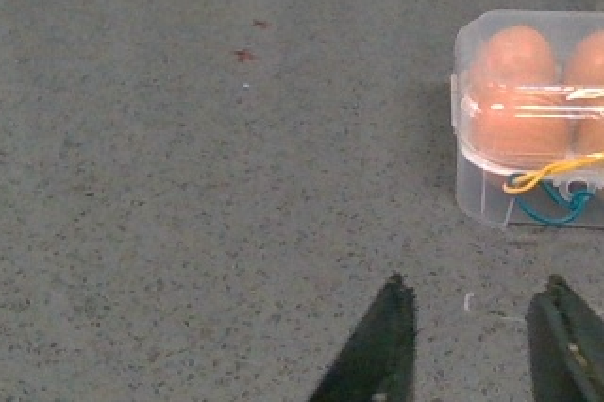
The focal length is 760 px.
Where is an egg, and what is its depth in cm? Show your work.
Location: (516, 57)
Edges: (477, 56), (553, 54)
Apparent span = sqrt((553 - 477)^2 + (56 - 54)^2) = 76 px
Physical span ≈ 3.6 cm
Distance = focal length * physical span / apparent span = 760 * 3.6 / 76 = 36.0 cm
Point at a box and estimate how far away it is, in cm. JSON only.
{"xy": [570, 102], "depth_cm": 31.0}
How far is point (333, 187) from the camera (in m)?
0.350
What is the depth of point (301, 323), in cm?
27.9
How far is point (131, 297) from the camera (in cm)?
28.6
